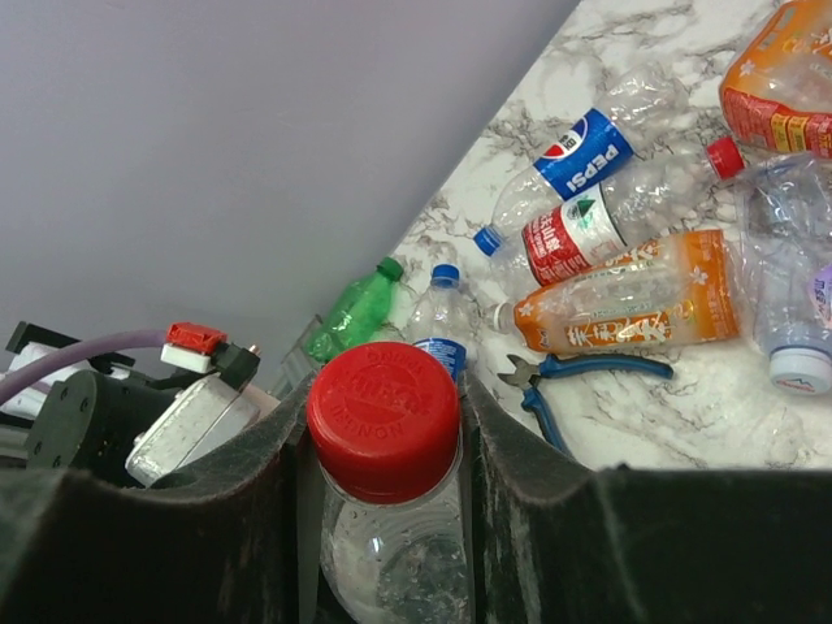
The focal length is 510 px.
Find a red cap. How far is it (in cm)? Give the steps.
Location: (382, 403)
Opposite edges: (383, 342), (383, 503)
Size in pixels = 503 - 342 = 161 px
True size ≈ 3.6 cm
Depth = focal length × true size / size in pixels = 510 × 3.6 / 161 = 11.4 cm
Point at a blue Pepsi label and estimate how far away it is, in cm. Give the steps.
Location: (593, 150)
Opposite edges: (554, 186), (615, 129)
Size in pixels = √((615 - 554)² + (186 - 129)²) = 83 px
True size ≈ 7.4 cm
Depth = focal length × true size / size in pixels = 510 × 7.4 / 83 = 45.5 cm
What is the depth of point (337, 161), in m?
0.652
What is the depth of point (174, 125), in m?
0.545
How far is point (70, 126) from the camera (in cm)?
50.1
